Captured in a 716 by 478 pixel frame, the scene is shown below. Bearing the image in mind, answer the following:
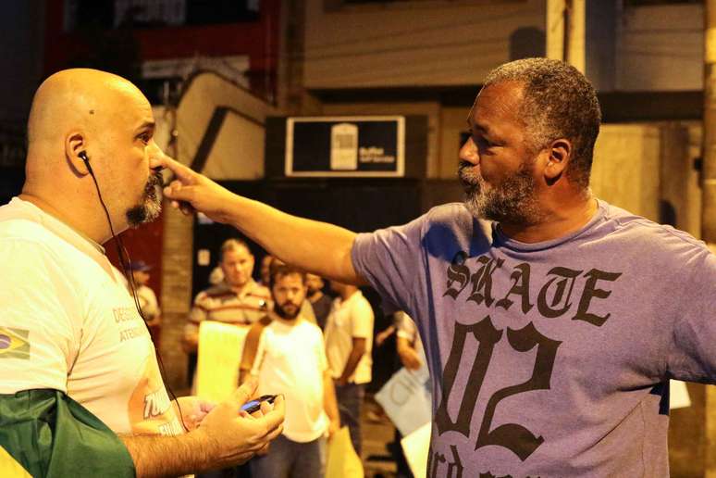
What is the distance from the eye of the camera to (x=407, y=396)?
6355 millimetres

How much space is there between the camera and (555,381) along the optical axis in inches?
89.9

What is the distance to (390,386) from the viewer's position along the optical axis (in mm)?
6469

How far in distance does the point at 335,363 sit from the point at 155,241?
24.1 feet

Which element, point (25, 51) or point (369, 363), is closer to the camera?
point (369, 363)

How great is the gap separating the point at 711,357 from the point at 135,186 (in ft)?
5.31

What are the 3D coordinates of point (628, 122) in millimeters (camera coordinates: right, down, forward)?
(5467, -2346, 17406)

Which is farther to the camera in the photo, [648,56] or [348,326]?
[648,56]

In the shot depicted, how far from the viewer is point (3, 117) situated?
20.0 m

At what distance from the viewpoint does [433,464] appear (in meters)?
2.48

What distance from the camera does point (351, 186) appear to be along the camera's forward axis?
45.7ft

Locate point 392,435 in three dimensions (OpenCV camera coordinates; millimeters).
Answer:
(413, 2342, 10266)

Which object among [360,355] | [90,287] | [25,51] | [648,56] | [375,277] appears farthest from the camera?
[25,51]

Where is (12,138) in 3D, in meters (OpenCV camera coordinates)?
(-7.42, -2.16, 18.50)

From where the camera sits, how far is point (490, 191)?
8.25 ft

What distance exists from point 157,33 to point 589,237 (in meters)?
17.9

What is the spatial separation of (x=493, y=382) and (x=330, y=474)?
3.82 m

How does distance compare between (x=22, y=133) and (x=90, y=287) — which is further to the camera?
(x=22, y=133)

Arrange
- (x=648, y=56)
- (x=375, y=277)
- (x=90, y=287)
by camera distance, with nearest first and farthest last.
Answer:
(x=90, y=287) < (x=375, y=277) < (x=648, y=56)

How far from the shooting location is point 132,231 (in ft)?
47.5

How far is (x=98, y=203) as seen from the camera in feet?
7.78

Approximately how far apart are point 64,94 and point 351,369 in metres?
5.63

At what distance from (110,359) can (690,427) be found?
20.7 feet
